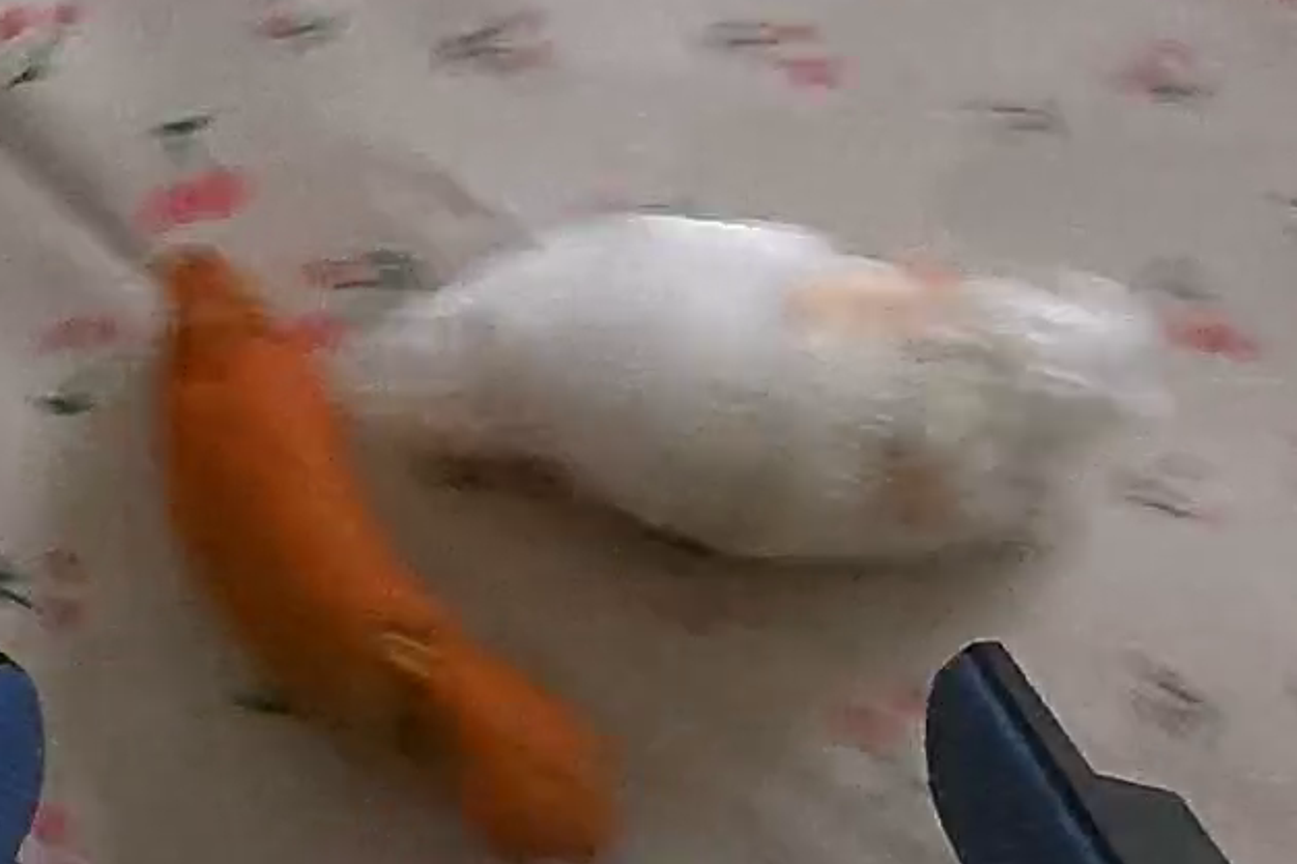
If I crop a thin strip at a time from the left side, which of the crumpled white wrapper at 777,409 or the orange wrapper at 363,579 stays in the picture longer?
The crumpled white wrapper
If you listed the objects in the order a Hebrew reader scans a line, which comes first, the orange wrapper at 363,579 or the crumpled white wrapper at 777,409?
The crumpled white wrapper
